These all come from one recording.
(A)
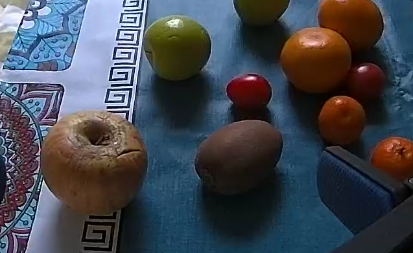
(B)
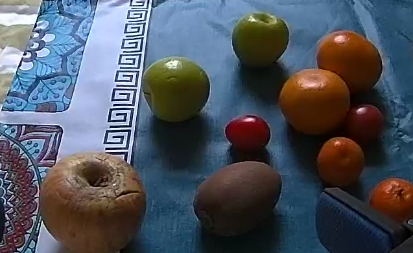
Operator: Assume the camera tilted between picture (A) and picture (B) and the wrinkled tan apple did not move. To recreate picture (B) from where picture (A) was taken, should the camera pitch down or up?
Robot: Up
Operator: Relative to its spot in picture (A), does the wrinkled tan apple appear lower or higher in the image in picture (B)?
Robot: Lower
